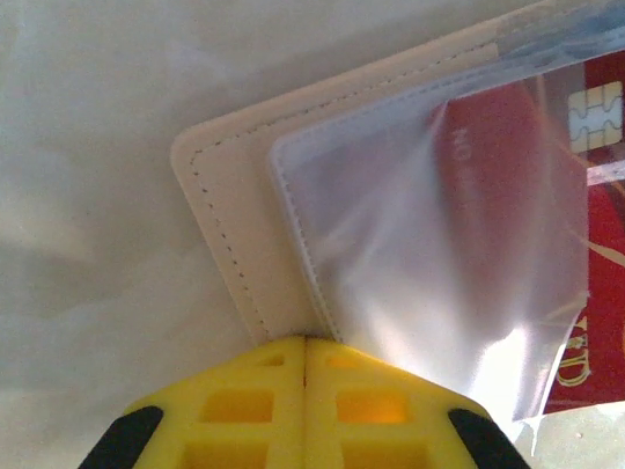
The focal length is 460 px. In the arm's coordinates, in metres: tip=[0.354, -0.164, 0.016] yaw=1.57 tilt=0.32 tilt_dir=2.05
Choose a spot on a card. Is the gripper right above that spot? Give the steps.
Card: at (622, 261)
Spot straight below the gripper: (301, 352)
Gap right in the picture: about 0.069 m
Gap up in the picture: about 0.017 m
Picture right, in the arm's axes = (cos(yaw), sin(yaw)) = (cos(1.57), sin(1.57)) = (0.001, 1.000)
Picture up, in the arm's axes = (-sin(yaw), cos(yaw)) = (-1.000, 0.001)
Move = gap right * picture right + gap up * picture up = 0.069 * (0.001, 1.000) + 0.017 * (-1.000, 0.001) = (-0.017, 0.069) m
New position = tip + move = (0.354, -0.164) + (-0.017, 0.069) = (0.337, -0.095) m
Length of the move = sqrt((-0.017)^2 + 0.069^2) = 0.071 m
Lined up (within 0.02 m)? 0.071 >= 0.02, so no
